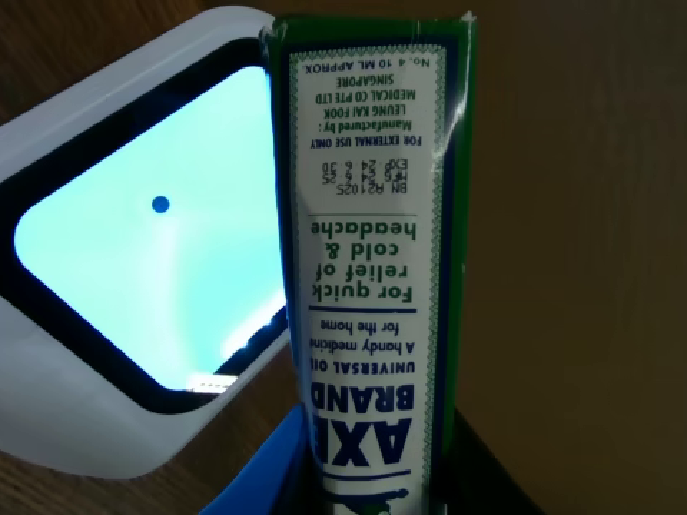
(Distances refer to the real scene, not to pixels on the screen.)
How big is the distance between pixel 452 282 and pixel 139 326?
0.284 ft

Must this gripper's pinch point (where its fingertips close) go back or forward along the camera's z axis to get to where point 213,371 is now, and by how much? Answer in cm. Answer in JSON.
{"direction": "forward", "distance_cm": 3.9}

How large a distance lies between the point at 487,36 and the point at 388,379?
145 mm

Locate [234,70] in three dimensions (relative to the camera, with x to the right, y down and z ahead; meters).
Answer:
(-0.027, -0.047, 0.118)

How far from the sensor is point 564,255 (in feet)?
0.689

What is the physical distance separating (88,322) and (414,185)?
8.9cm

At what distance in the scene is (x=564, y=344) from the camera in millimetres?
250

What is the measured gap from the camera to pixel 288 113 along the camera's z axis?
64mm

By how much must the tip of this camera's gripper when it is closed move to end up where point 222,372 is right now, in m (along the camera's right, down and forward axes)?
(-0.041, -0.002, 0.041)

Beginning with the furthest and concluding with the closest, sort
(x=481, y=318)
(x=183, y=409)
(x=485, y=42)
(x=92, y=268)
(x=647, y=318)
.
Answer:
(x=481, y=318) > (x=647, y=318) > (x=485, y=42) > (x=183, y=409) > (x=92, y=268)

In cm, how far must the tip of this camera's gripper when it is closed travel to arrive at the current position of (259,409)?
16.0

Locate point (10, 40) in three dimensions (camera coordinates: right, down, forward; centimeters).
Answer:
(-10.5, -6.8, 15.3)

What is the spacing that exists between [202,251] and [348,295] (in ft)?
0.233

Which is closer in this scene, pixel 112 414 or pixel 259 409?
pixel 112 414

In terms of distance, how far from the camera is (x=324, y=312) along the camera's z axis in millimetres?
67

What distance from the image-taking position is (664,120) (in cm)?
15.2

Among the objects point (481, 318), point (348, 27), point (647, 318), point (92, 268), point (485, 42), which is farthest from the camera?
point (481, 318)

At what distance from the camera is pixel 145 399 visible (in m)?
0.124

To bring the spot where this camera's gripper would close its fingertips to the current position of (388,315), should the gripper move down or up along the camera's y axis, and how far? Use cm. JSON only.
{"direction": "up", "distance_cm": 2.6}

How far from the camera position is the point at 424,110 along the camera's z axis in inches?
2.39

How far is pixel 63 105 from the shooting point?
99 millimetres

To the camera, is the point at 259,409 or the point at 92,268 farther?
the point at 259,409

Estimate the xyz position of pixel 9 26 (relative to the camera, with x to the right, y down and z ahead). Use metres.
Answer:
(-0.105, -0.073, 0.152)

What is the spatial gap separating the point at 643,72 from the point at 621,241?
0.074 metres

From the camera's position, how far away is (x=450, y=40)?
0.194ft

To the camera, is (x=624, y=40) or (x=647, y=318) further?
(x=647, y=318)

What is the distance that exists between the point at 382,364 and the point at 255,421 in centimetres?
19.1
